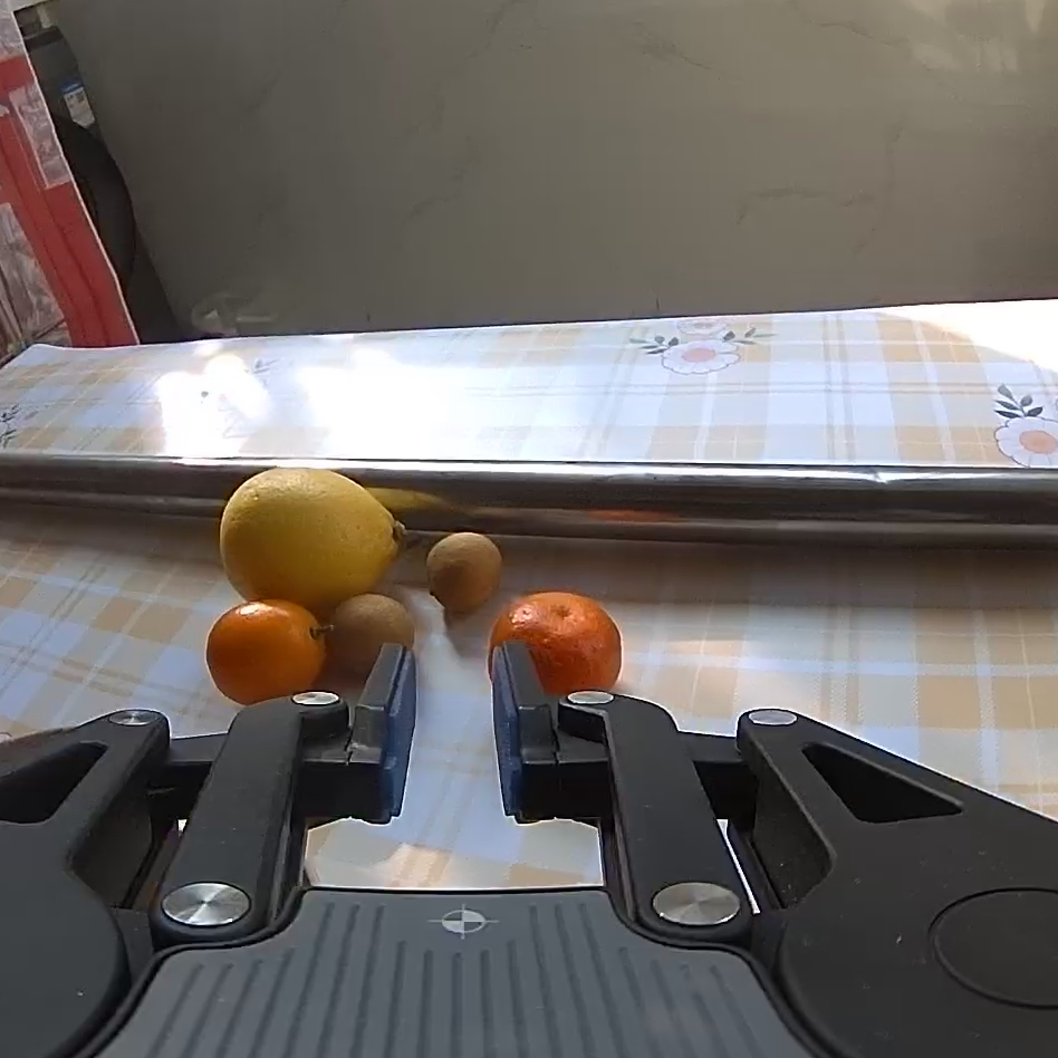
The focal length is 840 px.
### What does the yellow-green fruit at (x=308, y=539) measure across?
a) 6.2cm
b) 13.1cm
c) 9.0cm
a) 6.2cm

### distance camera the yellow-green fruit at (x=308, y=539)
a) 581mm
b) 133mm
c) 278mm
c) 278mm

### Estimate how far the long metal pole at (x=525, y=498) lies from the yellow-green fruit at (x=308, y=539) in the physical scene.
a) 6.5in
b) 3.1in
b) 3.1in

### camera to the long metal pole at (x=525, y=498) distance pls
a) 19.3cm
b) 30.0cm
b) 30.0cm

